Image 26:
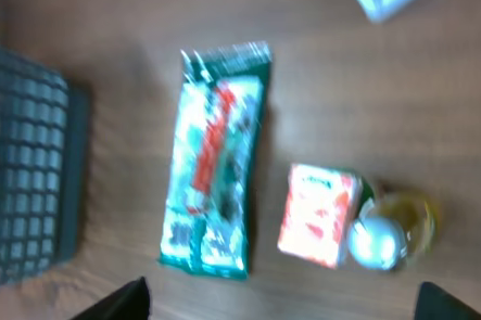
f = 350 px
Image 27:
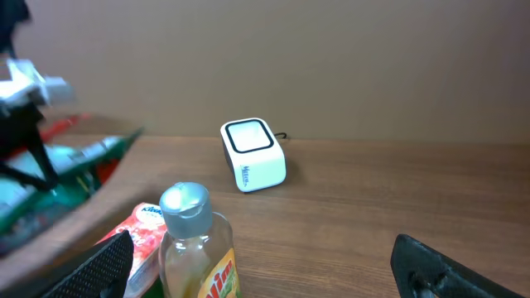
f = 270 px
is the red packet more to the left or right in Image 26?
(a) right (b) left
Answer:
(a)
